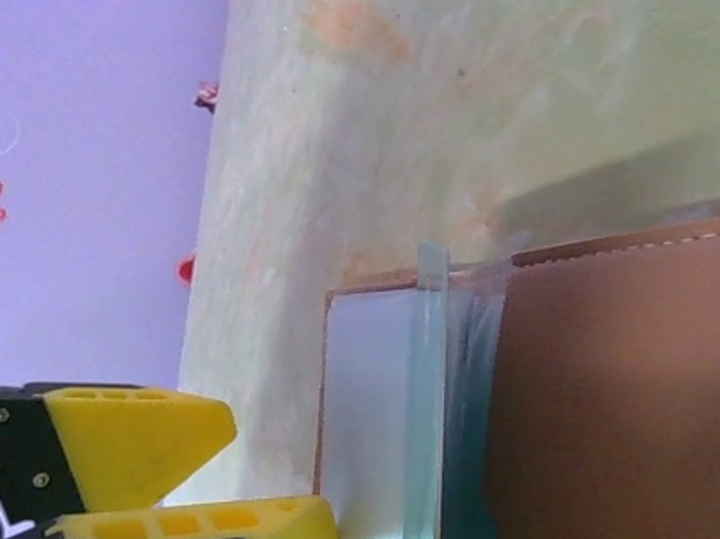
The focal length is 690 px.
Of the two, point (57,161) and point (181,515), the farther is point (57,161).
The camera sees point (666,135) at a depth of 9.8 cm.
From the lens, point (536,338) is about 10.6 cm away.
